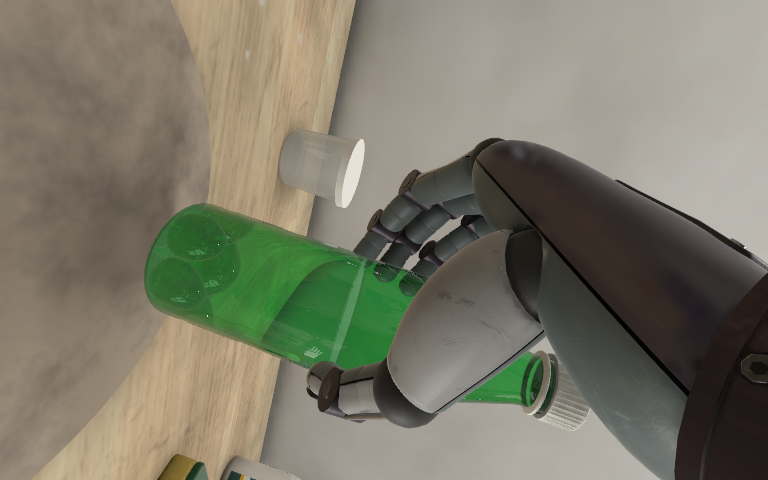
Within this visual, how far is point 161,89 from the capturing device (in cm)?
19.2

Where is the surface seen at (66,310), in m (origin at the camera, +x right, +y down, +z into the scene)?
(-0.154, 0.034, 0.174)

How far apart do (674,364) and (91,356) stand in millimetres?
254

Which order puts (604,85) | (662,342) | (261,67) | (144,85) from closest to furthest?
(662,342)
(144,85)
(261,67)
(604,85)

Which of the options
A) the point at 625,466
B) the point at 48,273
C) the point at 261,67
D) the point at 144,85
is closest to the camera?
the point at 48,273

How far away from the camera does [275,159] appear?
15.36 inches

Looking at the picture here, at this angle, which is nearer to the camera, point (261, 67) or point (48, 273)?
point (48, 273)

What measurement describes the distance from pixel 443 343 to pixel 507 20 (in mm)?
523

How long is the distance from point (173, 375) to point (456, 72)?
490 millimetres

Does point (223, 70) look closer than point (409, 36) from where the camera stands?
Yes

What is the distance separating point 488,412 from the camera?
2.043 feet

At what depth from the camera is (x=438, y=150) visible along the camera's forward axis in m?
0.529

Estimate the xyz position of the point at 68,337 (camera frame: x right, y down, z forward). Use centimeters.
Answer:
(-15.8, 4.9, 18.0)

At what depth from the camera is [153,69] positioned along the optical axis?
7.21 inches

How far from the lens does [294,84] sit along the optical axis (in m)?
0.382

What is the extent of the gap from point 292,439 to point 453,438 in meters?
0.310

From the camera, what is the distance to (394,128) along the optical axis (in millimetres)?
531

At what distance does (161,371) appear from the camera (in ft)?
0.971

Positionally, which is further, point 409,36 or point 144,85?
point 409,36

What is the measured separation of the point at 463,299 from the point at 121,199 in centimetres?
19.0

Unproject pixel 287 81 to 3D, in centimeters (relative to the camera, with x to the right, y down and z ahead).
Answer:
(-9.8, -16.1, 36.5)

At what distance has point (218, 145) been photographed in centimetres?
28.2

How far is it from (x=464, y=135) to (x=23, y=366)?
499mm
